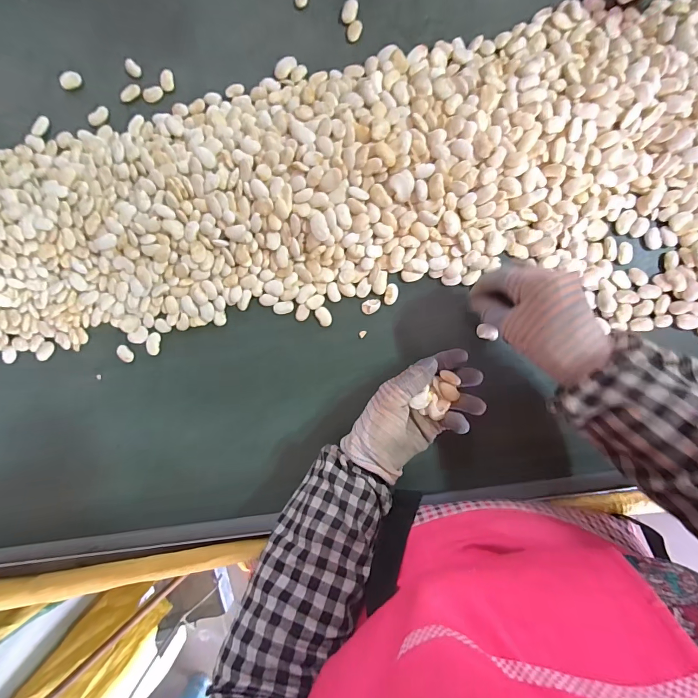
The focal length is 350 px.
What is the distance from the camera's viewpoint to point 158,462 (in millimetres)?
467

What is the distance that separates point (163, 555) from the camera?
0.437 metres

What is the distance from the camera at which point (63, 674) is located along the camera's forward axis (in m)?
0.835

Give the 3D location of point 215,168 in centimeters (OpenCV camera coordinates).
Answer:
(-15.2, -20.5, 39.3)

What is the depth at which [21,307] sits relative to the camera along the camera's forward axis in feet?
1.437

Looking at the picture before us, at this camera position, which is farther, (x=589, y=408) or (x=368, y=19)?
(x=368, y=19)

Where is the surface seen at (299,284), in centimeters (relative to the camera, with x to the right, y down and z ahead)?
(-5.9, -7.7, 41.6)

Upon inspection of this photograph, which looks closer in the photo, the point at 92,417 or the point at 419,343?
the point at 419,343

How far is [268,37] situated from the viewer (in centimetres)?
40.9

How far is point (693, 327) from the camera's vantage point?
0.396m

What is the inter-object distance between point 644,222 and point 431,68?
29.7cm

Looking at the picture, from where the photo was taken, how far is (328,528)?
12.85 inches

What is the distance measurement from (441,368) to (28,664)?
1.239 meters

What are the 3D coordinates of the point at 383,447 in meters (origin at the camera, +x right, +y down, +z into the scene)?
(0.036, 0.101, 0.355)

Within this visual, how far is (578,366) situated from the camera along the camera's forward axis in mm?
276

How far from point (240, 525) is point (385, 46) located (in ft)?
1.986

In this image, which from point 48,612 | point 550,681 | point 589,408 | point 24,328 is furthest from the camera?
point 48,612

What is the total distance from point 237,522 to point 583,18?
28.32 inches

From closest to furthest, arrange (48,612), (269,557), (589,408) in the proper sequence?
(589,408) < (269,557) < (48,612)

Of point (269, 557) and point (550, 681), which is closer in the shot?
point (550, 681)

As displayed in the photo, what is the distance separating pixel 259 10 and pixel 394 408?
0.486 metres

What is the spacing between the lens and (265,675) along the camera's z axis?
0.270 m

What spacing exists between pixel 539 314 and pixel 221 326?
35.0 centimetres
